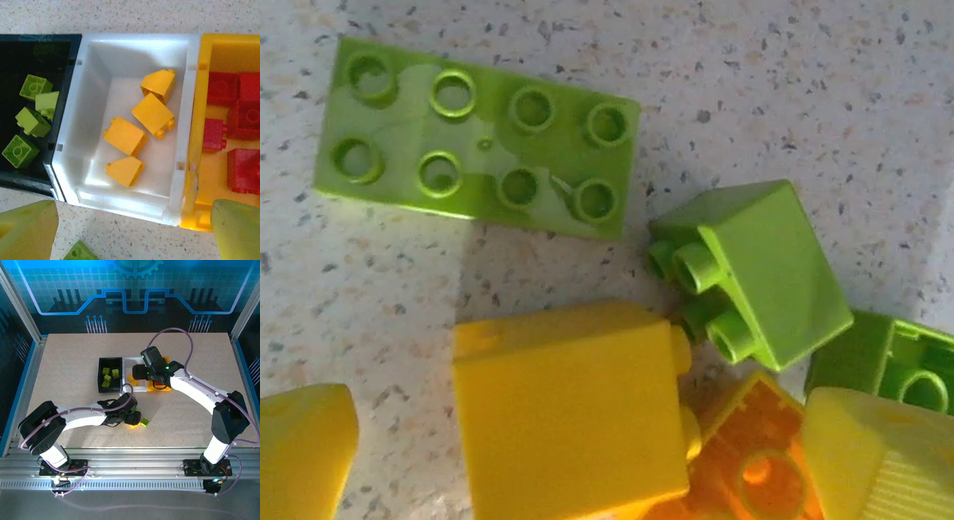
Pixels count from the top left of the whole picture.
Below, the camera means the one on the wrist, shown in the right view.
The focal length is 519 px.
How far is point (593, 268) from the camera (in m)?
0.121
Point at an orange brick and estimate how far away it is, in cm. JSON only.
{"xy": [750, 477], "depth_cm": 10.1}
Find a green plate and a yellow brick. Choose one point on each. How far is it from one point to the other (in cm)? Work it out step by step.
Green plate: pixel (479, 148), depth: about 10.5 cm
Yellow brick: pixel (571, 416), depth: about 8.8 cm
Offset across the image: about 5.2 cm
Depth offset = 10.5 - 8.8 = 1.7 cm
Total distance = sqrt(offset across the image^2 + depth offset^2) = sqrt(5.2^2 + 1.7^2) = 5.5 cm
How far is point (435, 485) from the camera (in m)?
0.113
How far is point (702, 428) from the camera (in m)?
0.104
